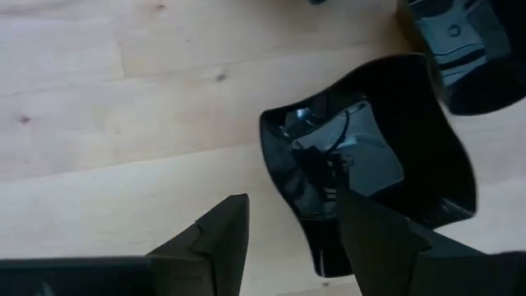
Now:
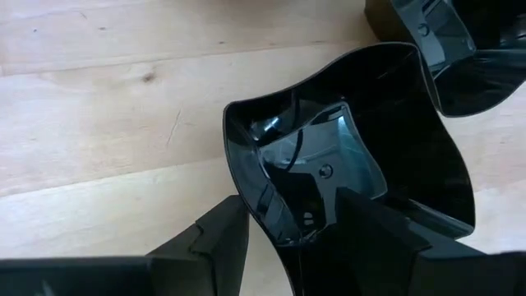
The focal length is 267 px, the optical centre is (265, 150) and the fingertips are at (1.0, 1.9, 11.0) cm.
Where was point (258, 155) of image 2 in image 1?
[289, 148]
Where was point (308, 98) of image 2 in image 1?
[334, 99]
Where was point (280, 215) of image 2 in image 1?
[305, 192]
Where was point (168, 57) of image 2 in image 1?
[236, 61]
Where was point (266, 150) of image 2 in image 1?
[297, 141]
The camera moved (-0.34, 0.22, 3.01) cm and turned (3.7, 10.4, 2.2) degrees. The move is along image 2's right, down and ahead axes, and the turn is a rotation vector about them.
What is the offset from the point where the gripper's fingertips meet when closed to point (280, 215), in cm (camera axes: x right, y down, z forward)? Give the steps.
In image 1: (305, 192)
Lens distortion: too large to triangulate
Depth ≈ 11.8 cm
Right of the camera = (x - centre x) * depth / focal length = (280 - 265) * 11.8 / 267 = 0.7 cm
Down from the camera = (y - centre y) * depth / focal length = (215 - 150) * 11.8 / 267 = 2.9 cm
Offset = (right, down, depth) - fingertips = (0.7, 2.9, 11.8) - (1.0, 1.9, 11.0) = (-0.3, 1.0, 0.8) cm
Between the fingers? maybe
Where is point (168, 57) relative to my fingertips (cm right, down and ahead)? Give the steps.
In image 1: (236, 61)
Lens distortion: small
Without the rotation = (236, 61) rotated by (-3.7, -10.4, -2.2) degrees = (183, 79)
Parallax in y = 79 - 57 = 22 px
Pixels from centre = 79 - 150 = -71 px
Depth = (focal length * move down - pixels from centre * move ahead) / parallax = (267 * 0.22 - (-71) * 3.01) / 22 = (58.74 - (-213.71)) / 22 = 272.45 / 22 = 12.4 cm
Right of the camera = (x - centre x) * depth / focal length = (168 - 265) * 12.4 / 267 = -4.5 cm
Down from the camera = (y - centre y) * depth / focal length = (57 - 150) * 12.4 / 267 = -4.3 cm
Offset = (right, down, depth) - fingertips = (-4.5, -4.3, 12.4) - (1.0, 1.9, 11.0) = (-5.5, -6.2, 1.4) cm
Between the fingers? no
